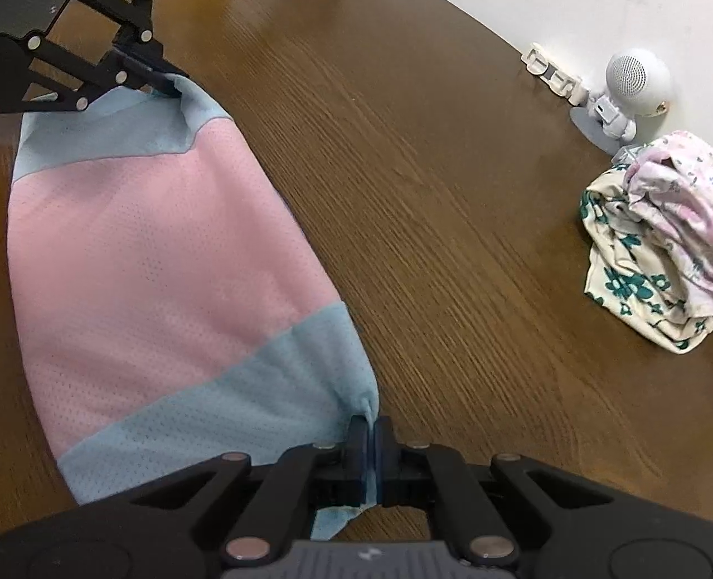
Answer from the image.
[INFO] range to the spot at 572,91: 0.44 m
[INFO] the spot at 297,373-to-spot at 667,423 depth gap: 0.07 m
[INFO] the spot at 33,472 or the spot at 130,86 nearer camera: The spot at 33,472
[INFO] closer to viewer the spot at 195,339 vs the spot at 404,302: The spot at 195,339
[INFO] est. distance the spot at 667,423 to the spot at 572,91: 0.42 m
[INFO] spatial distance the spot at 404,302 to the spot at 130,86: 0.22 m
